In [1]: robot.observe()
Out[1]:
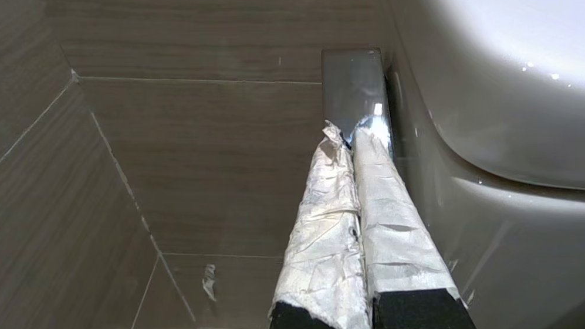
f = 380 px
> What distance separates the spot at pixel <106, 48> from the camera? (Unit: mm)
The camera is 341 mm from the spot at pixel <106, 48>.
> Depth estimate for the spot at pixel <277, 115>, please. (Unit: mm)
398 mm, roughly.
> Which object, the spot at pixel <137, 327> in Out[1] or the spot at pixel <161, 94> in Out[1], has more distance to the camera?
The spot at pixel <137, 327> in Out[1] is more distant.
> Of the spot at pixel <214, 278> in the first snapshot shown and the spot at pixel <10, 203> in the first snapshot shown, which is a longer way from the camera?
The spot at pixel <214, 278> in the first snapshot shown sits farther back.
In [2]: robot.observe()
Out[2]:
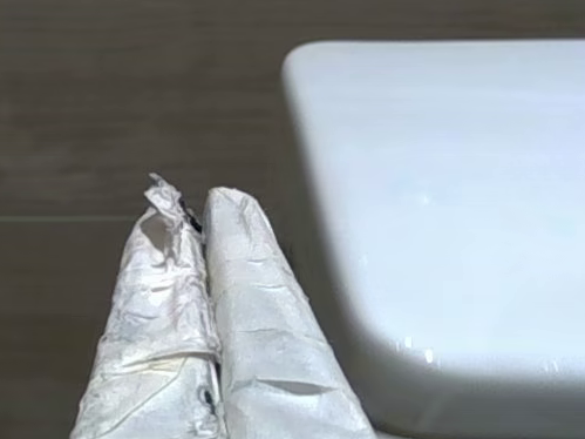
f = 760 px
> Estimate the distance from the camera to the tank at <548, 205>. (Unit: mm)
Somewhere near 240 mm.
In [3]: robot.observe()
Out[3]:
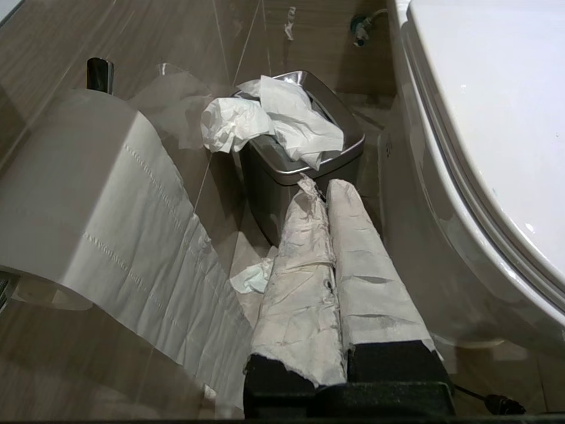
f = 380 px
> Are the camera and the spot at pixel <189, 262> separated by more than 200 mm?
yes
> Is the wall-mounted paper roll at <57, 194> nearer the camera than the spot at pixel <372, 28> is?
yes
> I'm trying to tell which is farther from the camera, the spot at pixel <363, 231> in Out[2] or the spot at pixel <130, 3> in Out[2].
The spot at pixel <130, 3> in Out[2], I'd say.
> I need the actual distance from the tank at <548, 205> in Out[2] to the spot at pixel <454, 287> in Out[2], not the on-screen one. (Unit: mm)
Estimated: 51 mm.
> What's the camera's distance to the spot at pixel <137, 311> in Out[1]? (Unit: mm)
I'd say 577 mm.
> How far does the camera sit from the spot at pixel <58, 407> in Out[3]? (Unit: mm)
298 mm.
